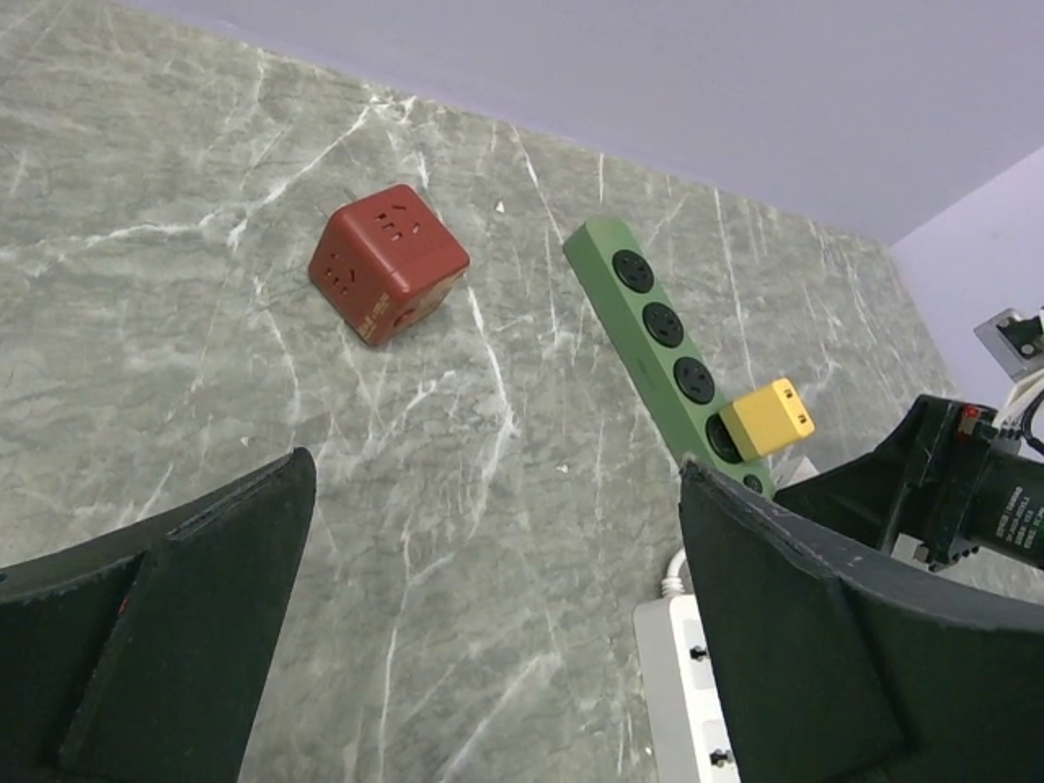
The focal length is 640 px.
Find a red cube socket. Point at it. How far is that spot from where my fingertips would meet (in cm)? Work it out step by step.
Where the fingertips would meet: at (494, 471), depth ≈ 14.9 cm
Red cube socket: at (390, 266), depth ≈ 31.0 cm
Forward = object depth - fingertip depth = 31.0 - 14.9 = 16.1 cm
Right of the fingertips ≈ -5.7 cm
Down from the fingertips ≈ -8.0 cm
Distance = √(forward² + right² + down²) = √(16.1² + (-5.7)² + (-8.0)²) = 18.9 cm
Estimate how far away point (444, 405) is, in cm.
36.1
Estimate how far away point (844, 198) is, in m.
0.713
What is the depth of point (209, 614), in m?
0.100
